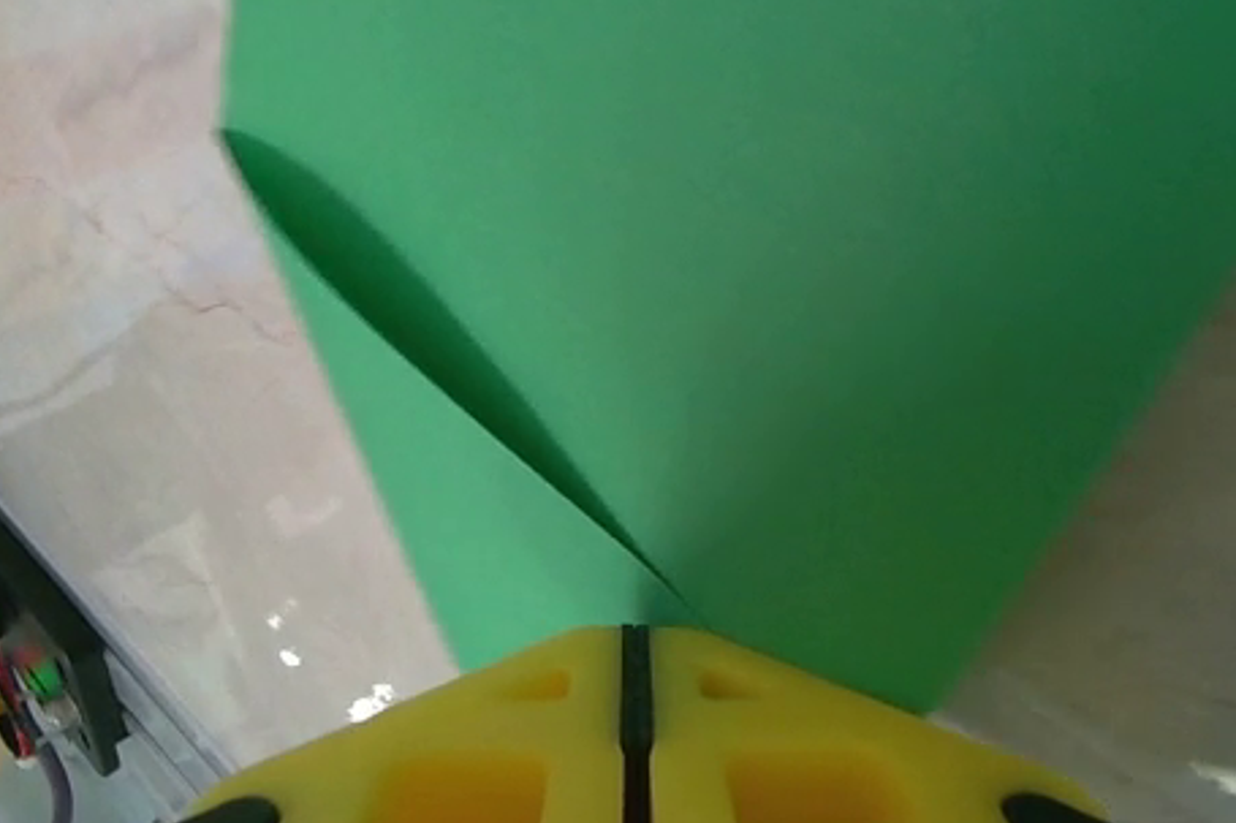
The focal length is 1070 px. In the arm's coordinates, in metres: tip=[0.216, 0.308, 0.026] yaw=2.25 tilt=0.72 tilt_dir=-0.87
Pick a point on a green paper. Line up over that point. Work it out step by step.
Green paper: at (810, 33)
Spot straight below the gripper: (718, 610)
Error right in the image ~ 0.006 m
Error up in the image ~ 0.055 m
Image right, in the arm's axes = (cos(yaw), sin(yaw)) = (cos(2.25), sin(2.25)) = (-0.628, 0.778)
Image up, in the arm's axes = (-sin(yaw), cos(yaw)) = (-0.778, -0.628)
Move = error right * image right + error up * image up = 0.006 * (-0.628, 0.778) + 0.055 * (-0.778, -0.628) = (-0.047, -0.030) m
Goal = tip + move = (0.216, 0.308) + (-0.047, -0.030) = (0.169, 0.278) m
Distance to move = sqrt((-0.047)**2 + (-0.030)**2) = 0.056 m
Lined up before moving (within 0.02 m)? 0.056 >= 0.02, so no
